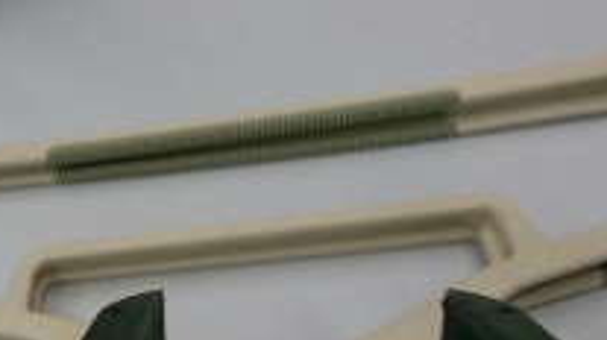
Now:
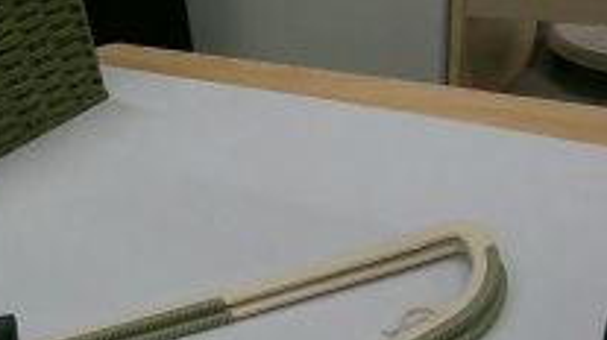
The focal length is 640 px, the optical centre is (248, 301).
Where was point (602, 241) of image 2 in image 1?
out of view
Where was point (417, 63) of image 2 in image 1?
out of view
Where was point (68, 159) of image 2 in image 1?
out of view
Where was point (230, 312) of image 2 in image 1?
[450, 123]
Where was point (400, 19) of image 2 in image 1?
out of view
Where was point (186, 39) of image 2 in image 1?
out of view
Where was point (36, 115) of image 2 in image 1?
out of view
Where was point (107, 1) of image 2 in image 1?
out of view
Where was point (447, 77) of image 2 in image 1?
out of view
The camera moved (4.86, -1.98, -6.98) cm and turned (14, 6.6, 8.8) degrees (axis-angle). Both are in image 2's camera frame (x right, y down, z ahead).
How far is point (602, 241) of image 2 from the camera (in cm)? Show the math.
In image 1: out of view, so can't triangulate
Estimated depth ≈ 31.5 cm
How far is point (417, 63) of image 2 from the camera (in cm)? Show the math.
In image 1: out of view, so can't triangulate
Estimated depth ≈ 151.6 cm
